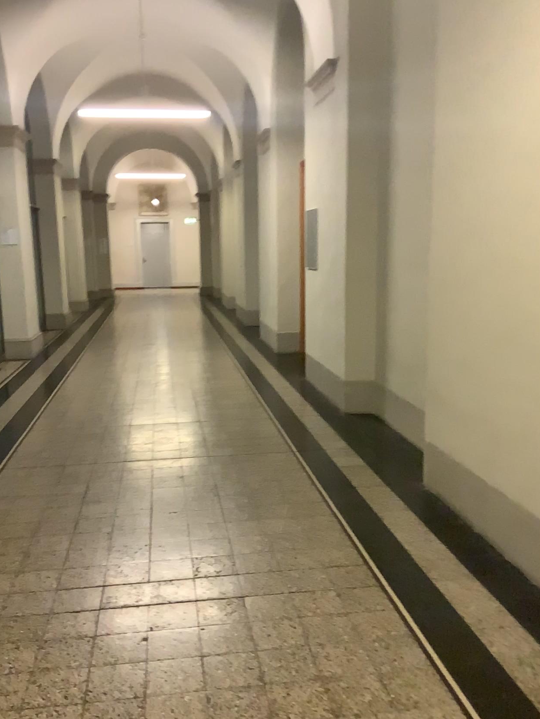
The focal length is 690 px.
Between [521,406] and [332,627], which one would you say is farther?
[521,406]

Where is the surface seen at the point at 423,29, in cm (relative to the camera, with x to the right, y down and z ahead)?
(91, -195, 413)

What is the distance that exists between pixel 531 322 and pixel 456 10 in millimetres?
1735

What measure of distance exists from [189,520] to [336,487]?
978mm

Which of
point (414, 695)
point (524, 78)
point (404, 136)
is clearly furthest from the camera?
point (404, 136)

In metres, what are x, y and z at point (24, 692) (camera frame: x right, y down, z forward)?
(-0.82, 1.12, 2.29)

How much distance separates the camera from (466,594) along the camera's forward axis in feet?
9.56

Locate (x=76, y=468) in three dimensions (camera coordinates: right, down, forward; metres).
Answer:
(-1.29, 0.73, 4.58)

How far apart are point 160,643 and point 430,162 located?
3400mm

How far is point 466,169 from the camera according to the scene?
352cm

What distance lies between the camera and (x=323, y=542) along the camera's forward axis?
3461 millimetres

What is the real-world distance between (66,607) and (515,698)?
174cm

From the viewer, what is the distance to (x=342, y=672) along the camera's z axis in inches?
94.5

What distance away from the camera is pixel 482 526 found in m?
3.53

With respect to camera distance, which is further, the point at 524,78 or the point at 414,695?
the point at 524,78

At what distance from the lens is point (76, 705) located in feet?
7.31

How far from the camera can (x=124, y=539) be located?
349 cm

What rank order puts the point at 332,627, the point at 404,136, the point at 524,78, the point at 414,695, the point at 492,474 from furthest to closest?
the point at 404,136 → the point at 492,474 → the point at 524,78 → the point at 332,627 → the point at 414,695

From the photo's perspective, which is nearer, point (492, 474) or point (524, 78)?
point (524, 78)

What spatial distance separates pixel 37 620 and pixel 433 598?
162 centimetres

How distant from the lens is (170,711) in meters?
2.20

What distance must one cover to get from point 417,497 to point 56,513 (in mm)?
2062

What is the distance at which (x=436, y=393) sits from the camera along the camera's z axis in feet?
13.7
